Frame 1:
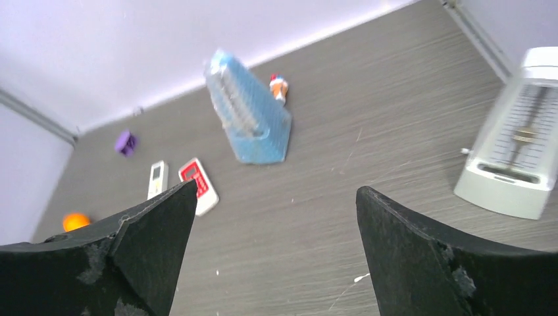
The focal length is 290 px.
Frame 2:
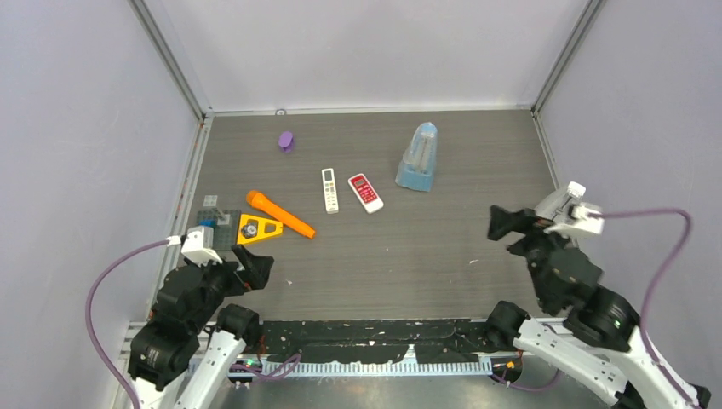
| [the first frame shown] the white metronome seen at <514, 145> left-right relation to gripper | Right |
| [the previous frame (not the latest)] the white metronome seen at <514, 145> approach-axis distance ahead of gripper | 0.116 metres |
